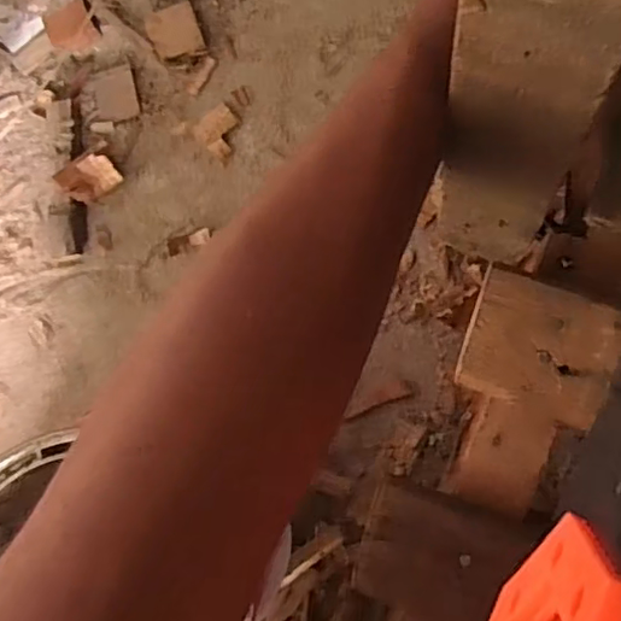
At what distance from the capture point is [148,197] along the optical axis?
536 millimetres

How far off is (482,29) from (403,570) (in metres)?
0.251

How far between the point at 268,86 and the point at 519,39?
359mm

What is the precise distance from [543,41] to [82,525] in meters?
0.173

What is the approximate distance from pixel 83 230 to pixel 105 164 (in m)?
0.053

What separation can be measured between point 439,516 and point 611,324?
0.396 ft

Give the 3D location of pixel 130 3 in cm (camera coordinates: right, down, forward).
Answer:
(-14.4, -24.7, 52.8)

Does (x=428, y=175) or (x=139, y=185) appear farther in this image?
(x=139, y=185)

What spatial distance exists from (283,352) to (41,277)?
0.385 meters

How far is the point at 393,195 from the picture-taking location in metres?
0.237

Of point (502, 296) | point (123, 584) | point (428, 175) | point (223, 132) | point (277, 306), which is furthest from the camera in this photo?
point (223, 132)

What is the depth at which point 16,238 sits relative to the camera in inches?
21.54

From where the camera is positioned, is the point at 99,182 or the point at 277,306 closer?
the point at 277,306

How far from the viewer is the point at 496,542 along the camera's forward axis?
0.331 m

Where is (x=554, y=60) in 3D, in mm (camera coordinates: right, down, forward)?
(72, -74, 188)

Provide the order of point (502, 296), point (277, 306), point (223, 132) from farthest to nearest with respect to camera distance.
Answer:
1. point (223, 132)
2. point (502, 296)
3. point (277, 306)

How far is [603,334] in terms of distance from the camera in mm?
293

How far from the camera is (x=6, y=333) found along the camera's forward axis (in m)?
0.544

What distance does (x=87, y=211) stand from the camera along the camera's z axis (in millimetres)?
530

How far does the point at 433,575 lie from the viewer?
33.3 centimetres

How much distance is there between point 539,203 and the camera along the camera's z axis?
28.1 centimetres

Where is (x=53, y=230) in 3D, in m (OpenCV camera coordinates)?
(-0.193, -0.063, 0.530)

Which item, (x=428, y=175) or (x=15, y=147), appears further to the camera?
(x=15, y=147)
